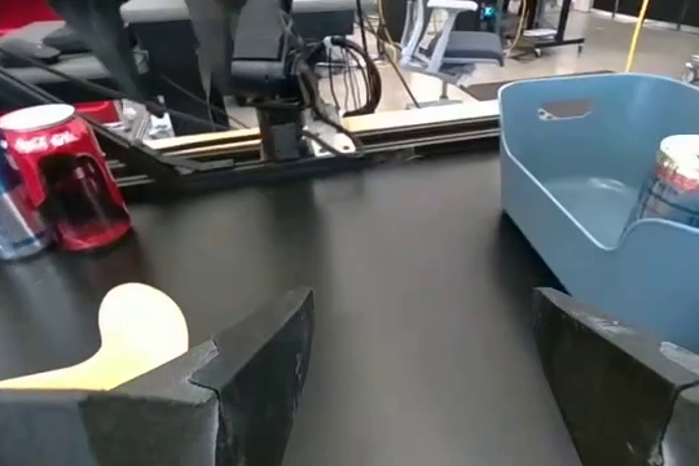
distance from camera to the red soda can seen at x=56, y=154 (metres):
0.345
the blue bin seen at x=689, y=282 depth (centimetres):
23.1
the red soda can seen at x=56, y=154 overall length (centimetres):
13.3
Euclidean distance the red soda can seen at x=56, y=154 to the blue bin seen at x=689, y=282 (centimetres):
46.3
